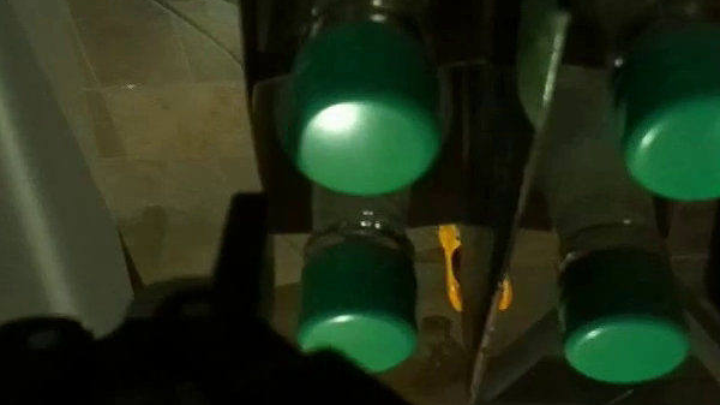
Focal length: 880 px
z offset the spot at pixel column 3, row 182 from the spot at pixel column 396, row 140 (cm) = 28.1
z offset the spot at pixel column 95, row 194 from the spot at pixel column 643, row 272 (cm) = 24.9
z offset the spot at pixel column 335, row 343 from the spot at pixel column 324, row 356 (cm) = 8.8
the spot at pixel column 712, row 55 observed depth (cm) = 14.7
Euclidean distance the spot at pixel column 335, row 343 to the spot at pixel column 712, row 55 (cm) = 9.4
